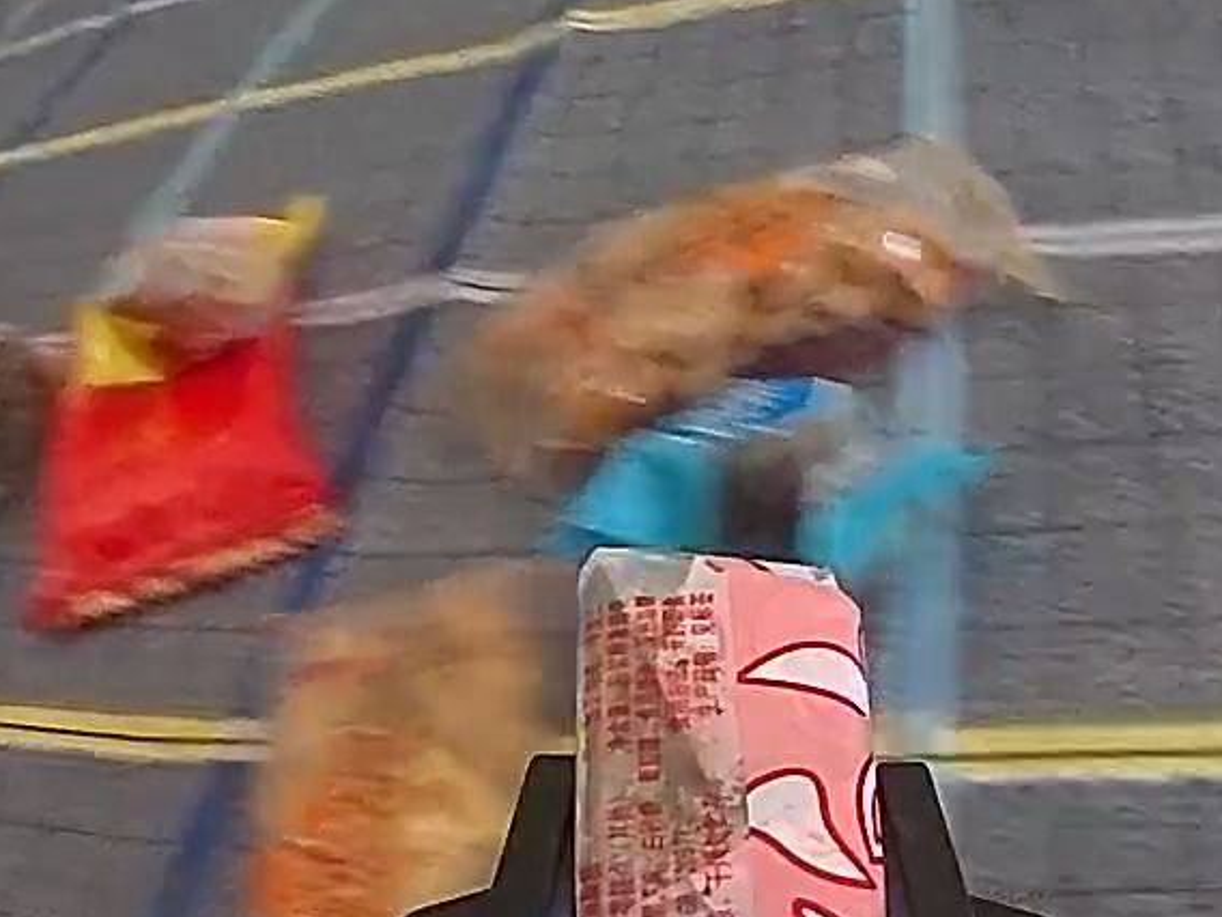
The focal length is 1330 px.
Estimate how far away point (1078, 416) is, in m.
0.206
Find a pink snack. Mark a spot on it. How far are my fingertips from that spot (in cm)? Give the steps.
Where the fingertips would meet: pixel (731, 819), depth ≈ 12.9 cm
Pink snack: pixel (732, 786), depth ≈ 10.4 cm
Forward = object depth − fingertip depth = 10.4 − 12.9 = -2.5 cm
Right of the fingertips ≈ 0.0 cm
Down from the fingertips ≈ -1.0 cm
Distance = √(forward² + right² + down²) = √((-2.5)² + 0.0² + (-1.0)²) = 2.7 cm
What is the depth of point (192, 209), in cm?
33.3
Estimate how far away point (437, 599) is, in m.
0.187
